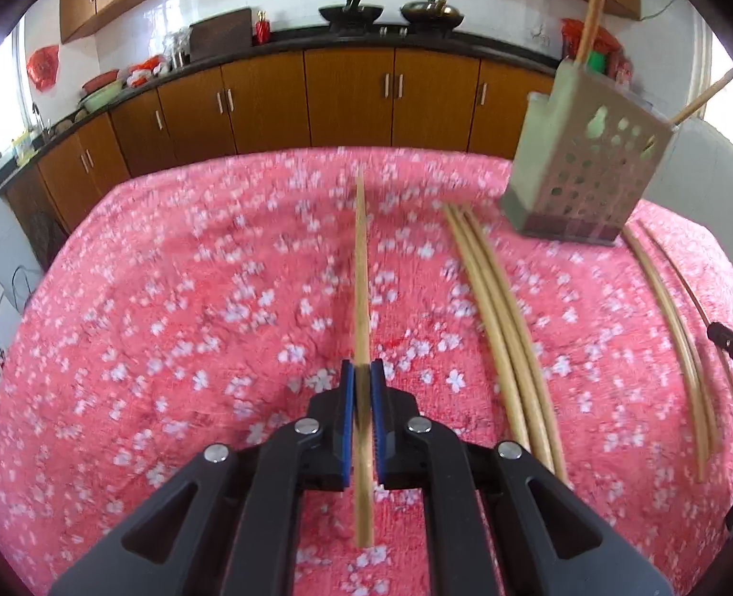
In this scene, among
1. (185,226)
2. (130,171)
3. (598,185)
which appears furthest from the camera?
(130,171)

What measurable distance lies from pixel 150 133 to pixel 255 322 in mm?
1661

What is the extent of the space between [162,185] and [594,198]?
17.07 inches

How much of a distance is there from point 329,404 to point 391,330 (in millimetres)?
71

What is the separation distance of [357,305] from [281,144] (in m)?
1.368

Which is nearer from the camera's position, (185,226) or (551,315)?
(551,315)

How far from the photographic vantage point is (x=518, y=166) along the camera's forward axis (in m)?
0.200

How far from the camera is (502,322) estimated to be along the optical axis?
15.2 centimetres

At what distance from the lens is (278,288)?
0.168 m

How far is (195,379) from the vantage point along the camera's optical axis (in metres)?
0.129

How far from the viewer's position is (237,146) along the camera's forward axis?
120.9cm

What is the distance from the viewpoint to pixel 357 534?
0.270 ft

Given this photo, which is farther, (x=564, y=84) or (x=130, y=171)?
(x=130, y=171)

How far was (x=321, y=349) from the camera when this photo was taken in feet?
0.472

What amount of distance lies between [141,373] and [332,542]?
0.438ft

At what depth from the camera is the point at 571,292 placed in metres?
0.169

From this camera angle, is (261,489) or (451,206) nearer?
(261,489)

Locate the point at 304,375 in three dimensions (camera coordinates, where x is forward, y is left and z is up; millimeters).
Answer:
(134, 30, -37)

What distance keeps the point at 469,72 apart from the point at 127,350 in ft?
4.695

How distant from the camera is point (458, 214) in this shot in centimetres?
21.8

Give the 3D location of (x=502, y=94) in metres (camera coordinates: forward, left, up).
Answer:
(1.004, -0.630, 0.934)

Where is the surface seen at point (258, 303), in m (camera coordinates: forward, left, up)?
(0.161, 0.062, -0.003)

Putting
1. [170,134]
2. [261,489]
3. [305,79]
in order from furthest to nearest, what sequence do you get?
1. [170,134]
2. [305,79]
3. [261,489]
